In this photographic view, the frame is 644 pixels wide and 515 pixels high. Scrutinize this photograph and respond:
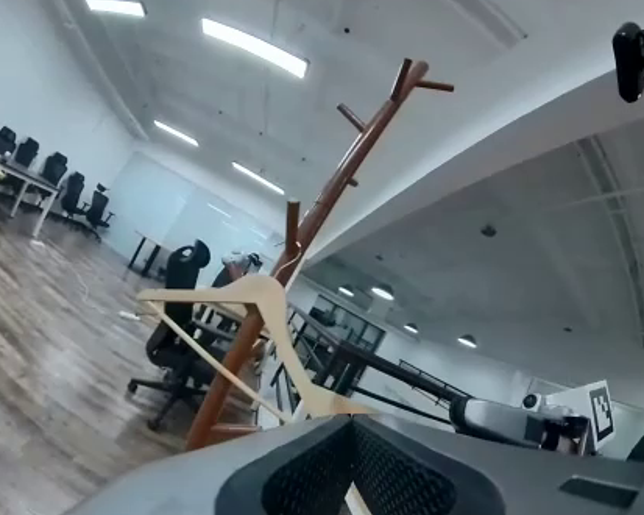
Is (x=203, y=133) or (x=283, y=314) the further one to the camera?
(x=203, y=133)

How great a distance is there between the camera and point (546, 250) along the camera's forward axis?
230.2cm

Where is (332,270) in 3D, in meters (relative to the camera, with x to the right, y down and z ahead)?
(0.271, 0.327, 5.903)

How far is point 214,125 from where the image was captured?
16.386 ft

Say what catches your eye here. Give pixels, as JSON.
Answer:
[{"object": "hanger", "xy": [233, 314]}]

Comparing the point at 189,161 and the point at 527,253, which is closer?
the point at 527,253

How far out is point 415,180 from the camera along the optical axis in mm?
1532

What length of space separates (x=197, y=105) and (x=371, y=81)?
3.931 meters

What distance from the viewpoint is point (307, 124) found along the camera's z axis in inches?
146.43

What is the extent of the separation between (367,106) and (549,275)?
3420 millimetres

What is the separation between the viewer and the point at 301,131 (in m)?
3.966

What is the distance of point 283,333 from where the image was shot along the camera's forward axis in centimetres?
30.3

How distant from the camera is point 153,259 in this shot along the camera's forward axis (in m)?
4.612

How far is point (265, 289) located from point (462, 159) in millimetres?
1275

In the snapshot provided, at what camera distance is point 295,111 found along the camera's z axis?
11.727 ft

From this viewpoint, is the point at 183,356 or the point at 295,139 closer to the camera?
the point at 183,356

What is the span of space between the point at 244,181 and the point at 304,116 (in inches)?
107.21

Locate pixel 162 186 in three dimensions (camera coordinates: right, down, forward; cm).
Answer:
(-382.8, -181.4, 523.6)
